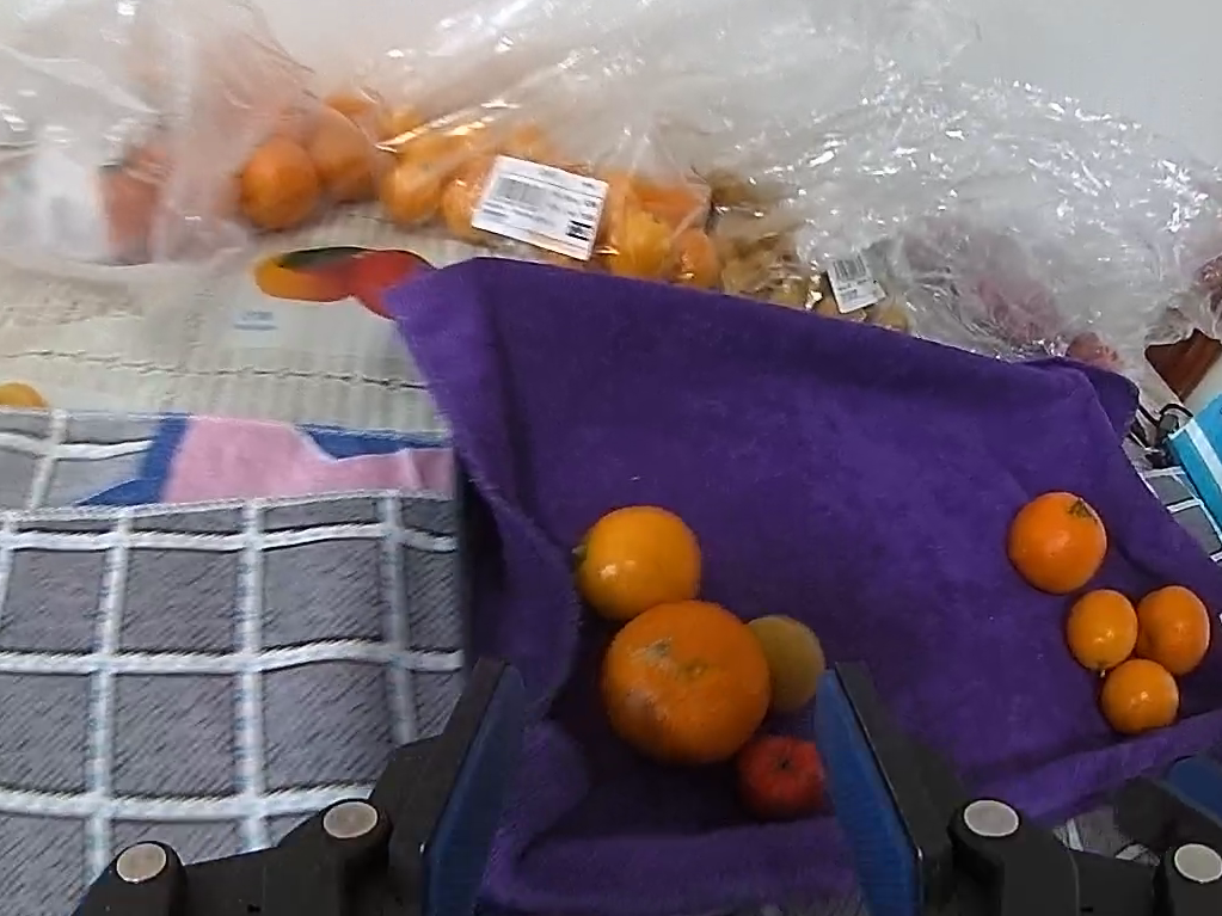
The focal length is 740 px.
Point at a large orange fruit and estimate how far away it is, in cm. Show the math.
Pixel: (685, 677)
Opposite edges: (601, 682), (768, 682)
Apparent span = 768 - 601 = 167 px
Physical span ~ 4.1 cm
Distance = focal length * physical span / apparent span = 740 * 4.1 / 167 = 18.2 cm
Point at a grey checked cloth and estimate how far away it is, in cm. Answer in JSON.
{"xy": [188, 683], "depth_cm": 15.2}
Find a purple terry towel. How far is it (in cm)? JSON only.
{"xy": [851, 473], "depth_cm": 29.0}
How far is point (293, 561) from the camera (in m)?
0.18
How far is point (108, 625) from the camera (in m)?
0.15
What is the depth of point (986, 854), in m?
0.07
